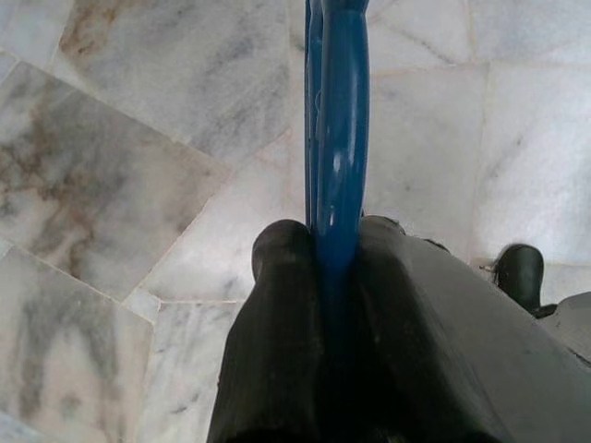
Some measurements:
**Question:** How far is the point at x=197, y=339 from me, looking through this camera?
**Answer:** It's 65.3 cm away.

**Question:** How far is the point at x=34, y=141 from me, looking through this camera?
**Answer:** It's 66.8 cm away.

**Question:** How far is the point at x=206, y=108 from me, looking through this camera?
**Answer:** It's 62.7 cm away.

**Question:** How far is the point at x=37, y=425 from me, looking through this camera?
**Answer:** It's 70.2 cm away.

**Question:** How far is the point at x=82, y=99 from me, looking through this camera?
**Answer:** It's 65.1 cm away.

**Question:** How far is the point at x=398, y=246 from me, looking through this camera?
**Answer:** It's 7.9 cm away.

